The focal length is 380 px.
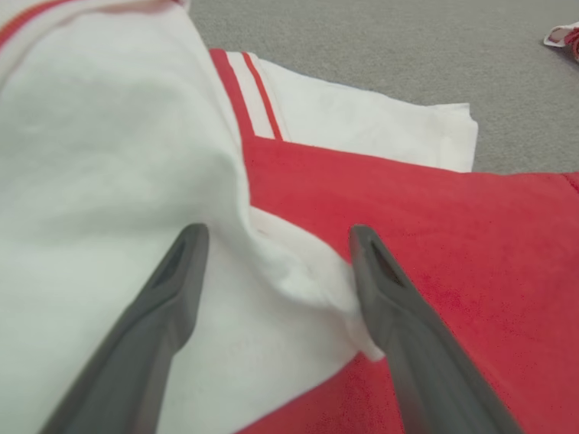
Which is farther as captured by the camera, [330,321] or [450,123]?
[450,123]

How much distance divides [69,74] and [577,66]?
344 mm

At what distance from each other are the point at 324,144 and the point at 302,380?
104 mm

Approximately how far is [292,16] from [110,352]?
245mm

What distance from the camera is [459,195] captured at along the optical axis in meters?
0.148

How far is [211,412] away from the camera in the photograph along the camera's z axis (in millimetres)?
91

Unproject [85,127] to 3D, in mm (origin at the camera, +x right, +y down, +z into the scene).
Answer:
(-51, -23, 92)

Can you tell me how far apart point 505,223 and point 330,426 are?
9.8cm

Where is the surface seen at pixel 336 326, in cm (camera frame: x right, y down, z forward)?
(1.3, 3.0, 10.3)

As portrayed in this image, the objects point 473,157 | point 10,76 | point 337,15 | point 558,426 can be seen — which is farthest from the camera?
point 337,15

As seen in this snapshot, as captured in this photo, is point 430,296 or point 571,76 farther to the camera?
point 571,76

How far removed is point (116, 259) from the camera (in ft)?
0.328

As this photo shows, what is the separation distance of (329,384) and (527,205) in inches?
4.23

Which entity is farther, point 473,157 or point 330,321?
point 473,157

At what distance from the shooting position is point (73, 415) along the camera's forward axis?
0.056m

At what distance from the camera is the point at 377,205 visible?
0.136m

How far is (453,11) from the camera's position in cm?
29.6

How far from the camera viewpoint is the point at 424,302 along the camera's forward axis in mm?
78

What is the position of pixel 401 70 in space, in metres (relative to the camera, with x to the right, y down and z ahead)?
(0.068, -0.090, 0.226)

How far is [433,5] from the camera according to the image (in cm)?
29.5

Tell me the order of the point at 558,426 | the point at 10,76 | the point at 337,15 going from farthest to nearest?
the point at 337,15, the point at 558,426, the point at 10,76

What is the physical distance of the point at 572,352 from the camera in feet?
0.400

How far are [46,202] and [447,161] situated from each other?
163 millimetres
